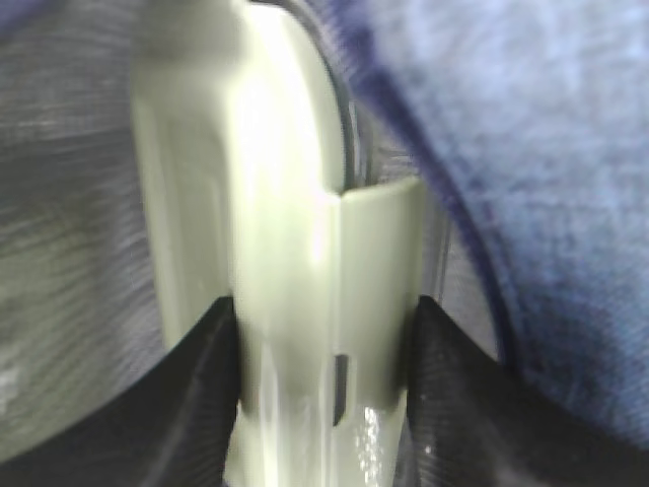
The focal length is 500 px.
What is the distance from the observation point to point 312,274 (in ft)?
0.30

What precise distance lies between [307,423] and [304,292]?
29 mm

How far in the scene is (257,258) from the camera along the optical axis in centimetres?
9.6

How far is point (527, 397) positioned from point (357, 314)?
0.03 meters

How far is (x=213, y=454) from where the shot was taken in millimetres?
89

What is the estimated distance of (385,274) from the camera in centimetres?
9.4

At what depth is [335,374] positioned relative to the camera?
0.10m

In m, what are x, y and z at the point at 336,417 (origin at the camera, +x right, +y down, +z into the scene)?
(0.002, 0.039, 0.100)

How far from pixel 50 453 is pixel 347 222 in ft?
0.18

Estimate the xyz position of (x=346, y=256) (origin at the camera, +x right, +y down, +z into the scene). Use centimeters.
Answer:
(0.4, 0.6, 9.0)

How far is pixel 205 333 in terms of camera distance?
0.10 meters

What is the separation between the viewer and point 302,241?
91 mm

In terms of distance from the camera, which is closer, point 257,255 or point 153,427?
point 153,427

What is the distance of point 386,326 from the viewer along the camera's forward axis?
0.323ft

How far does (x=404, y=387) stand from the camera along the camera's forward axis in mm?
110

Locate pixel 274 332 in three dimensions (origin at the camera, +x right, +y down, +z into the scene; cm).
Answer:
(-1.0, 2.1, 9.9)

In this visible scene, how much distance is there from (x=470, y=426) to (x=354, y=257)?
33mm

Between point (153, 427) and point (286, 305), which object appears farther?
point (286, 305)

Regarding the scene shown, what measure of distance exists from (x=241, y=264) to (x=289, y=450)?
4.0 centimetres

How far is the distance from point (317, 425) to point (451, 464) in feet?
0.10
